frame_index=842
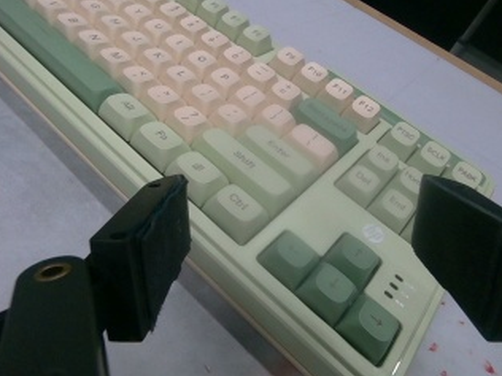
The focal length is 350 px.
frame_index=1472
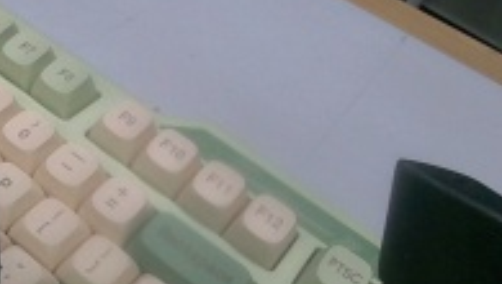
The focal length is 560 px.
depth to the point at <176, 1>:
329 mm
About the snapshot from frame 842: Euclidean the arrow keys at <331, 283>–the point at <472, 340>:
89 mm
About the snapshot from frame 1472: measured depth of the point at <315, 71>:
325 mm
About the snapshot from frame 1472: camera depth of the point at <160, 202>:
174 mm
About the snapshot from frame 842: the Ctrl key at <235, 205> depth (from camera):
138 mm
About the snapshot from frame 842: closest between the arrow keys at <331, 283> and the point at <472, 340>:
the arrow keys at <331, 283>
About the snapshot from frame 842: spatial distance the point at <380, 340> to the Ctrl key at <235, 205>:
71 mm
